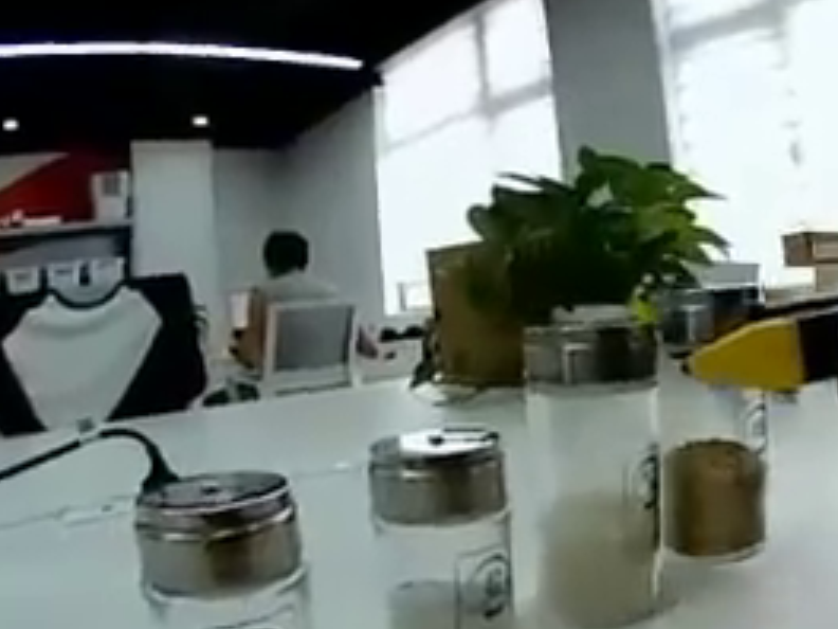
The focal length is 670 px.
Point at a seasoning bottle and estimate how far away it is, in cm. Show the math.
Position in the image: (433, 481)
Opposite edges: (385, 575), (508, 561)
Size in pixels = sqrt((508 - 385)**2 + (575 - 561)**2) = 124 px
Actual size ~ 3.9 cm
Distance from the camera = focal length * actual size / size in pixels = 670 * 3.9 / 124 = 21.1 cm
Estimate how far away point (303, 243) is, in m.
2.918
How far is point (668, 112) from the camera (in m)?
2.460
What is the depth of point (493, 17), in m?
3.237
